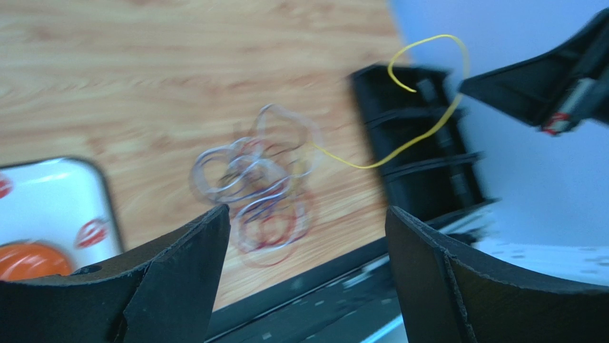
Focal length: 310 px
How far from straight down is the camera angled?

roughly 32 deg

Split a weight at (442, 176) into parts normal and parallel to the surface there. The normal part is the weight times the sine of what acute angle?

roughly 9 deg

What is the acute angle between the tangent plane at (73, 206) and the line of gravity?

roughly 87 deg

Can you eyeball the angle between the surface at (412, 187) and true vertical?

roughly 88 deg

